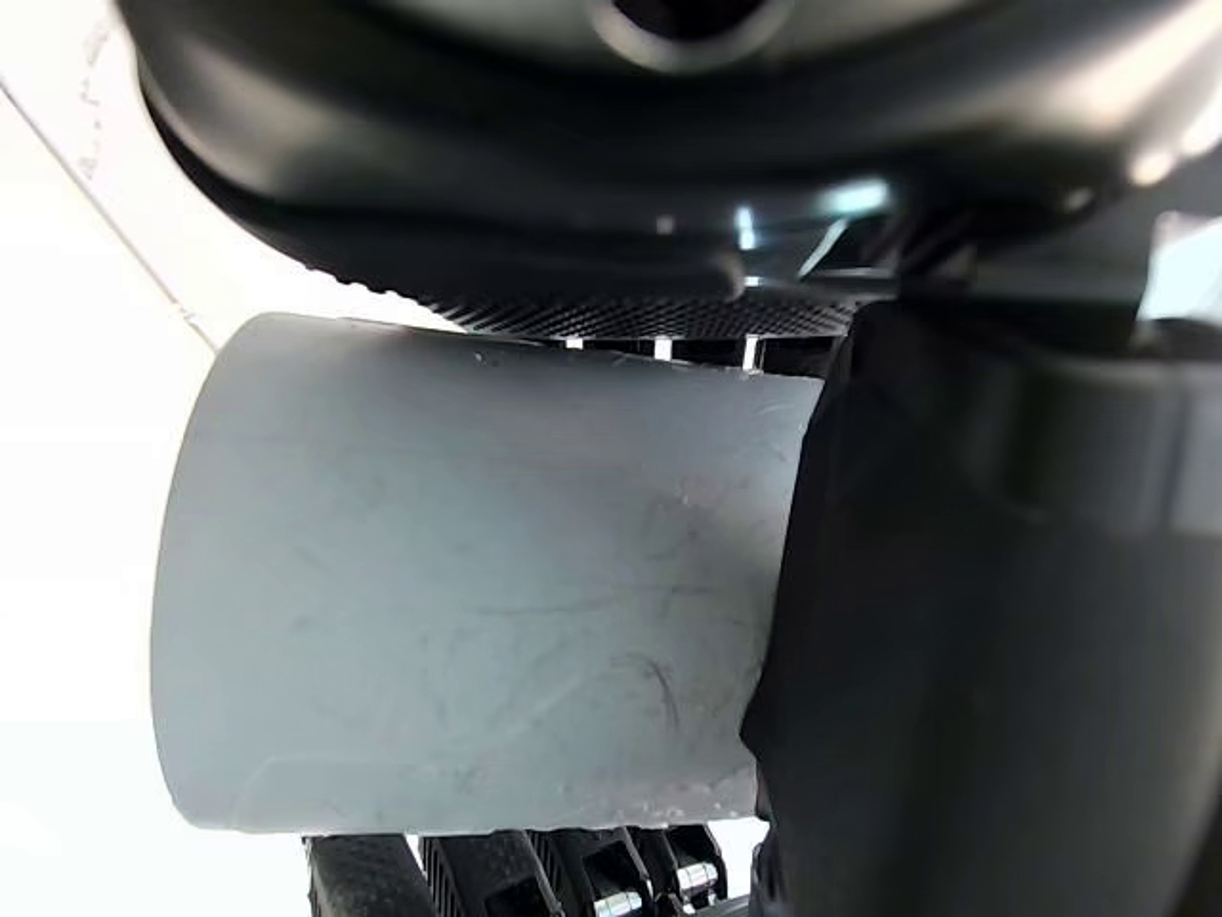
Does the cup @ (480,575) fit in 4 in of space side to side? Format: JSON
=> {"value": true}
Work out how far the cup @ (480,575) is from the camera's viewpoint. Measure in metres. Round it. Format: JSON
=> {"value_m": 0.06}
